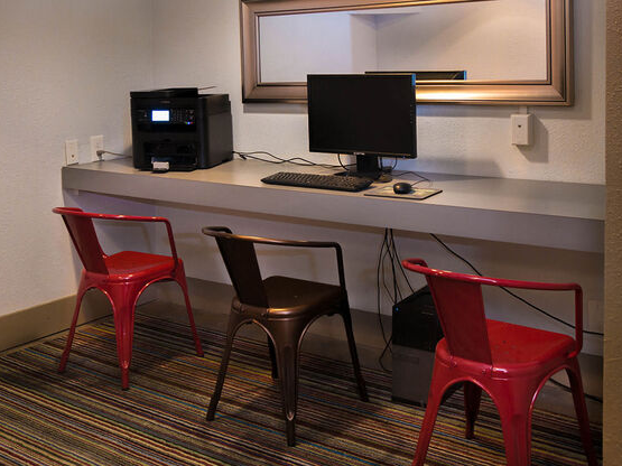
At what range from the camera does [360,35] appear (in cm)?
319

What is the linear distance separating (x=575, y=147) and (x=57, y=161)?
2.28m

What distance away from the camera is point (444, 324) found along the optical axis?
2077mm

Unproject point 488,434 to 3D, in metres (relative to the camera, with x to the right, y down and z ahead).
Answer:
(0.60, 0.68, 2.58)

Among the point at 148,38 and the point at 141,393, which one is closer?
the point at 141,393

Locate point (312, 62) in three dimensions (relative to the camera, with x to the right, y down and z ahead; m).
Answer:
(0.00, -0.75, 3.36)

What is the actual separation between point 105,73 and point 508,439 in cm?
266

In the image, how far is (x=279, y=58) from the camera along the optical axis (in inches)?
136

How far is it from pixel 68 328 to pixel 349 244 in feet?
4.72

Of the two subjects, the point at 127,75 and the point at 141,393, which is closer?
the point at 141,393

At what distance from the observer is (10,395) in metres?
2.98

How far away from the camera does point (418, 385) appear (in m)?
2.77

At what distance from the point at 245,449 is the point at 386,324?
105 centimetres

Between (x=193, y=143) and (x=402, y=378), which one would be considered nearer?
(x=402, y=378)

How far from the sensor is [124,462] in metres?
2.46

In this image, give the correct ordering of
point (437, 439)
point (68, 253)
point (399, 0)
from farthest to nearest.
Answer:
point (68, 253) > point (399, 0) > point (437, 439)

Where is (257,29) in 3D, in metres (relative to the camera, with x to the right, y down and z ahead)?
(-0.25, -0.93, 3.50)

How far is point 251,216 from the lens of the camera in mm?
3671

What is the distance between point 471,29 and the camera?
2.93 m

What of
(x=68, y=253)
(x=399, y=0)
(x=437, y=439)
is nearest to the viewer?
(x=437, y=439)

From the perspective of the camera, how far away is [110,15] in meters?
3.73

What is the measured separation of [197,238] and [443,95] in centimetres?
152

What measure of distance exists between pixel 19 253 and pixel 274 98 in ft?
4.43
